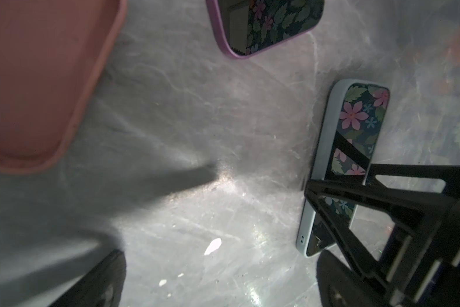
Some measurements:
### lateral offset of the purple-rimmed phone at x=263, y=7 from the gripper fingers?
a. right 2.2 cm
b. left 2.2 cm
a. right 2.2 cm

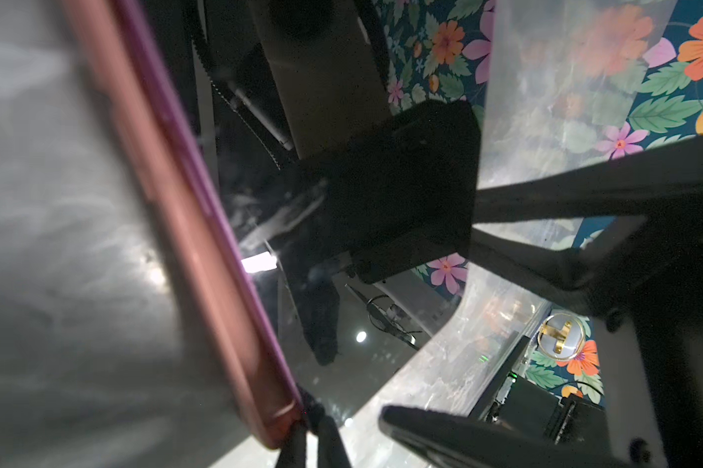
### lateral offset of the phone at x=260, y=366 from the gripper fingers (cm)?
Left 1.2 cm

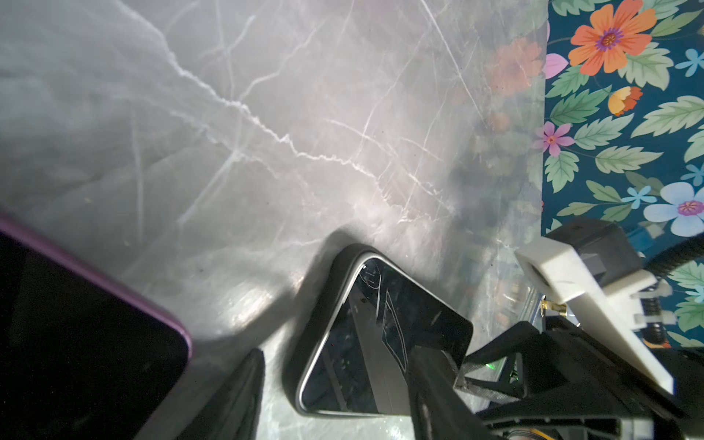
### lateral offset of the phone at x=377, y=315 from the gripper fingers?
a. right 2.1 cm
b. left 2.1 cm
a. right 2.1 cm

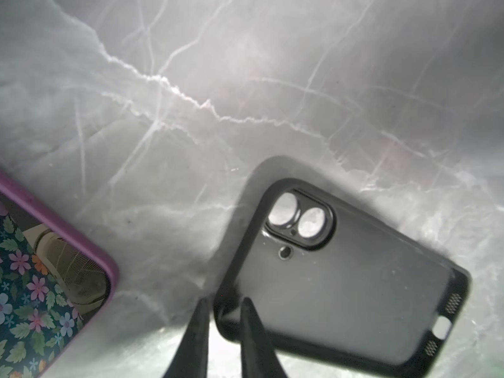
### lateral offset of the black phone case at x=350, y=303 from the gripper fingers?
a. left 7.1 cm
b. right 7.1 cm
b. right 7.1 cm

